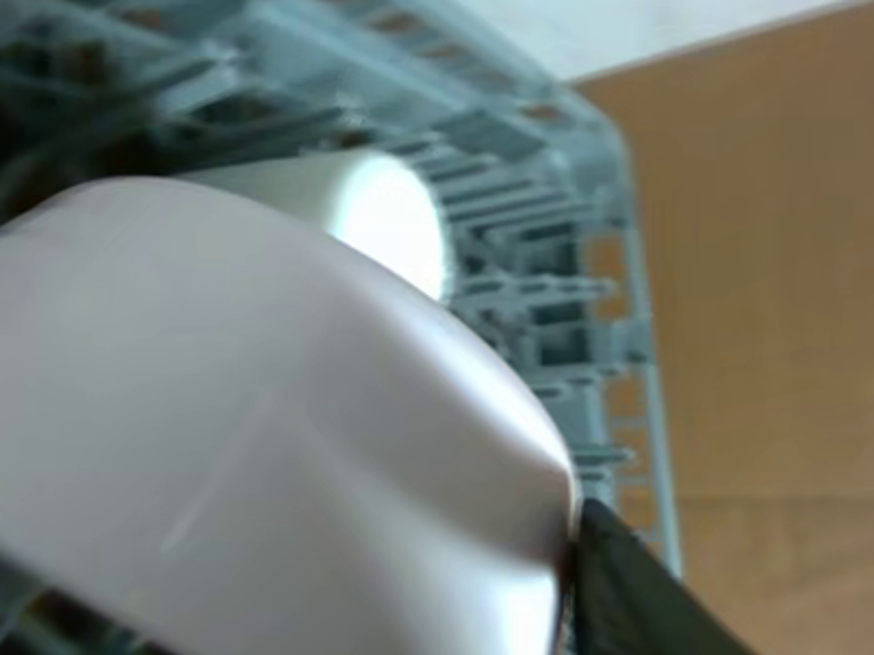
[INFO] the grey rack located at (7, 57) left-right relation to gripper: left
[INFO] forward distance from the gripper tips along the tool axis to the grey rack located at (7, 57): 14.6cm
